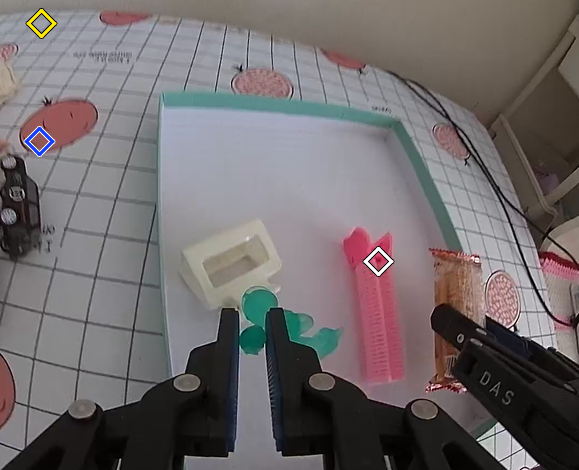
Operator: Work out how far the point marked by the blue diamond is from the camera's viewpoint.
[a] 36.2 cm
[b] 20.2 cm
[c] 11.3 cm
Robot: b
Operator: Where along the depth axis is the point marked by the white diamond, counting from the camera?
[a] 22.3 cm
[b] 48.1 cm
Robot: a
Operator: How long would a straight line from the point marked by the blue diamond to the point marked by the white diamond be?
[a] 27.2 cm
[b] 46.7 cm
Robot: a
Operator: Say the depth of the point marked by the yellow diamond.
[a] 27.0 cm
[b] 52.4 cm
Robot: a
